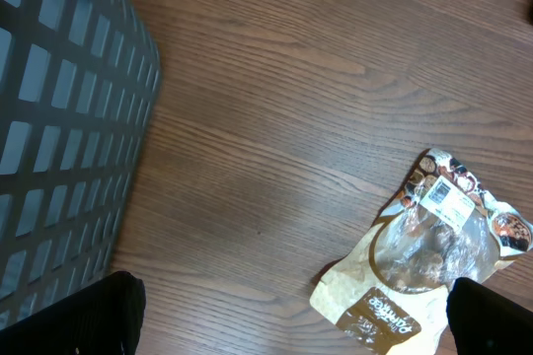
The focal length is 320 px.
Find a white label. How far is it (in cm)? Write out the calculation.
Pixel: (446, 201)
Edge pixels: (430, 189), (467, 217)
Span in the image = √((467 − 430)² + (217 − 189)²) = 46 px
Physical span ≈ 4.9 cm
Distance = focal length × physical span / span in the image = 320 × 4.9 / 46 = 34.1 cm
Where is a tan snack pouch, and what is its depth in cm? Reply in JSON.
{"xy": [446, 235], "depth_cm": 34.4}
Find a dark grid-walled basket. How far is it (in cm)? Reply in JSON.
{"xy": [69, 68], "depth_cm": 18.0}
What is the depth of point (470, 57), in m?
0.37
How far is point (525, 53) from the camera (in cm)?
37.3
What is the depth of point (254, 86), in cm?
36.4
